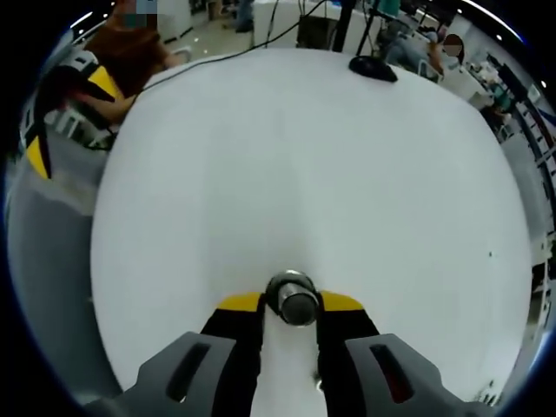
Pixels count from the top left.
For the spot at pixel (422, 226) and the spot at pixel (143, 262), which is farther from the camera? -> spot at pixel (422, 226)
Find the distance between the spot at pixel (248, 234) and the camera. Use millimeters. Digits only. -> 152
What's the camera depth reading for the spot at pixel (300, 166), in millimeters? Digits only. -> 176
